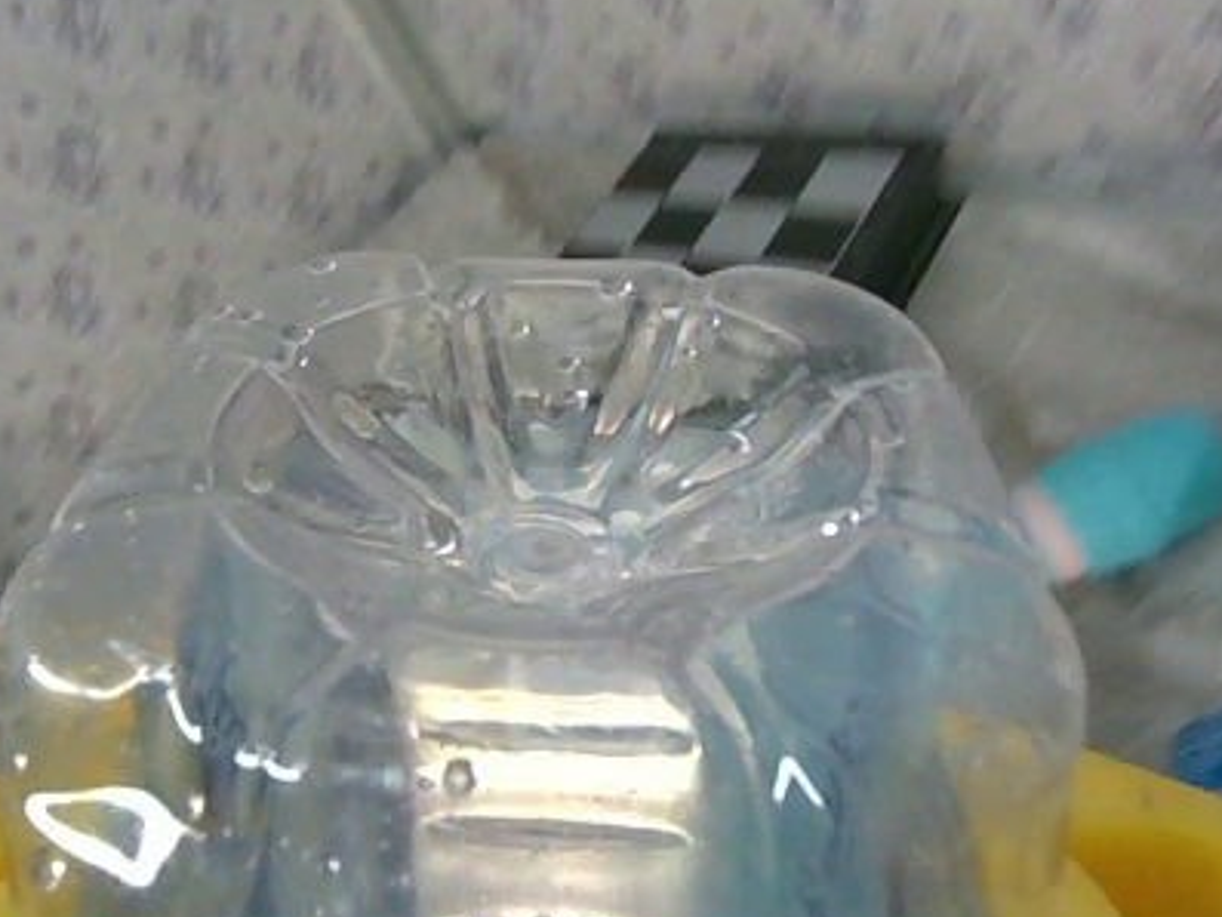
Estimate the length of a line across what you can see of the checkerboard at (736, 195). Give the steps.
Actual size ≈ 18.2 cm
Endpoints: (618, 179), (947, 226)
Apparent size = √((947 − 618)² + (226 − 179)²) = 332 px
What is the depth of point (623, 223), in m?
0.651
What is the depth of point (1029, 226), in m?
0.573
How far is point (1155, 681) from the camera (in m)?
0.397
